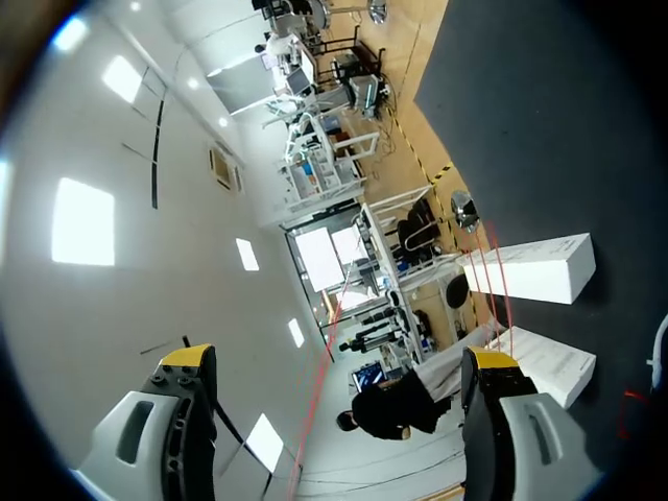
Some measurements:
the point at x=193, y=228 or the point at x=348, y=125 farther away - The point at x=348, y=125
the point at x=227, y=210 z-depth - 3.33 m
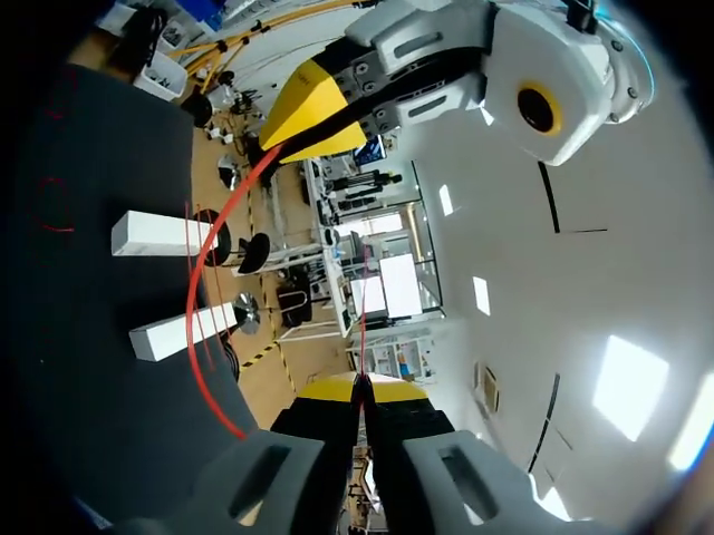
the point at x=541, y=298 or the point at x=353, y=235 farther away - The point at x=353, y=235
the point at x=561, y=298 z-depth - 1.43 m
